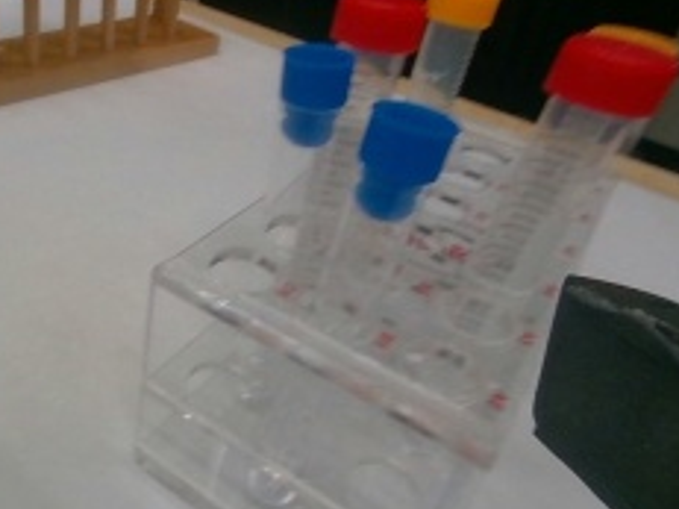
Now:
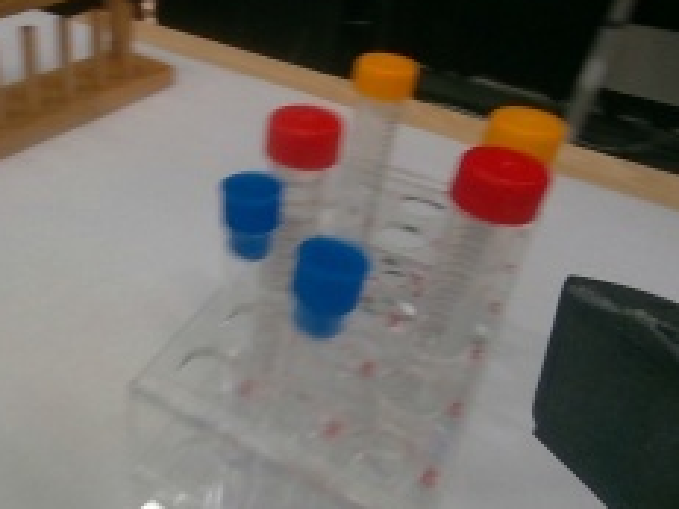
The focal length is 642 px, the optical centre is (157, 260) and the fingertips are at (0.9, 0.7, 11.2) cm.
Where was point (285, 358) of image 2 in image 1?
[331, 270]
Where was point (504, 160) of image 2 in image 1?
[620, 46]
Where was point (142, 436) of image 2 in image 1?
[160, 345]
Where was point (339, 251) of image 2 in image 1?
[422, 113]
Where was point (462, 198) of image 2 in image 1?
[566, 85]
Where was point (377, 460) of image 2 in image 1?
[436, 377]
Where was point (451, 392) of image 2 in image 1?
[521, 323]
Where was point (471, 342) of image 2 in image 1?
[551, 267]
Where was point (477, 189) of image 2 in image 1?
[589, 71]
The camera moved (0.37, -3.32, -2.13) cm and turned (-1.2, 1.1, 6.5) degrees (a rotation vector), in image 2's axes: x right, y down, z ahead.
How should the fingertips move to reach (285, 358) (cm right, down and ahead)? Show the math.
In image 1: (331, 270)
Lens distortion: small
Without the rotation = (331, 270) rotated by (1.2, -1.1, -6.5) degrees = (317, 238)
Parallax in y = 238 - 358 = -120 px
Pixels from centre = 238 - 260 = -22 px
Depth = (focal length * move down - pixels from centre * move ahead) / parallax = (642 * (-3.32) - (-22) * (-2.13)) / (-120) = (-2131.44 - 46.86) / (-120) = -2178.3 / (-120) = 18.2 cm
Right of the camera = (x - centre x) * depth / focal length = (285 - 157) * 18.2 / 642 = 3.6 cm
Down from the camera = (y - centre y) * depth / focal length = (358 - 260) * 18.2 / 642 = 2.8 cm
From the fingertips = (right, down, depth) - fingertips = (3.6, 2.8, 18.2) - (0.9, 0.7, 11.2) = (2.7, 2.1, 7.0) cm
Is that point where the fingertips would close? no
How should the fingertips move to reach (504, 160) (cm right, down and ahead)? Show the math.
In image 1: (620, 46)
Lens distortion: small
Without the rotation = (620, 46) rotated by (1.2, -1.1, -6.5) degrees = (578, -16)
Parallax in y = -16 - 160 = -176 px
Pixels from centre = -16 - 260 = -276 px
Depth = (focal length * move down - pixels from centre * move ahead) / parallax = (642 * (-3.32) - (-276) * (-2.13)) / (-176) = (-2131.44 - 587.88) / (-176) = -2719.32 / (-176) = 15.5 cm
Right of the camera = (x - centre x) * depth / focal length = (504 - 157) * 15.5 / 642 = 8.4 cm
Down from the camera = (y - centre y) * depth / focal length = (160 - 260) * 15.5 / 642 = -2.4 cm
From the fingertips = (right, down, depth) - fingertips = (8.4, -2.4, 15.5) - (0.9, 0.7, 11.2) = (7.5, -3.1, 4.3) cm
Is that point where the fingertips would close? no
